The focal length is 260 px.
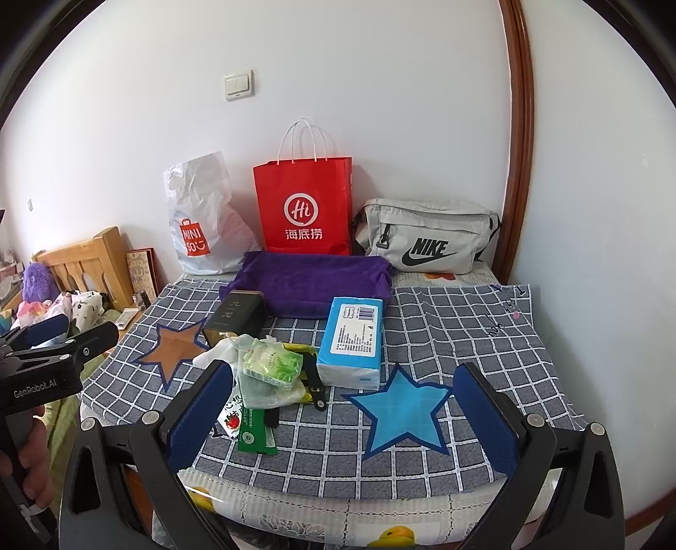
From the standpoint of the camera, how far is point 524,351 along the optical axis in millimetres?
398

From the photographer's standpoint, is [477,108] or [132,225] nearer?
[477,108]

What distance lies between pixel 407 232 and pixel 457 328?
0.265 m

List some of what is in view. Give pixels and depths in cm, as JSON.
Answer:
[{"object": "green tissue pack", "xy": [275, 363], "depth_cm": 35.0}, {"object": "blue star", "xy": [402, 413], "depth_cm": 33.1}, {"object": "purple towel", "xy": [312, 281], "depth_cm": 62.3}, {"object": "dark tin", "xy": [237, 319], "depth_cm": 42.1}, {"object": "white glove", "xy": [220, 351], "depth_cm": 35.6}, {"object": "brown star", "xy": [170, 345], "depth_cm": 43.8}]

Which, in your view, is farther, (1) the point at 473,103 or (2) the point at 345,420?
(1) the point at 473,103

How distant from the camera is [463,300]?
0.553 metres

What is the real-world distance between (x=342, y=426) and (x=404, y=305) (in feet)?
0.984

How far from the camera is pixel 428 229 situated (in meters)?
0.606

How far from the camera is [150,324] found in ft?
1.577

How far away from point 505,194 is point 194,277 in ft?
3.178

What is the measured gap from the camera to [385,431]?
0.309 m

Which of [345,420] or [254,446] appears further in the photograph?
[345,420]

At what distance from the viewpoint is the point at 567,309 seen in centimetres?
44.7

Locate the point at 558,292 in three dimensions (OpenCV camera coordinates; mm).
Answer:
(535, 12, 484)

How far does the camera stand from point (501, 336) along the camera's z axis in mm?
436

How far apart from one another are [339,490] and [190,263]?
2.196 ft

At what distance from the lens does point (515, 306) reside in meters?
0.511

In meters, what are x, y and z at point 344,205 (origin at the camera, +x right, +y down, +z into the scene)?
(0.004, -0.197, 0.606)
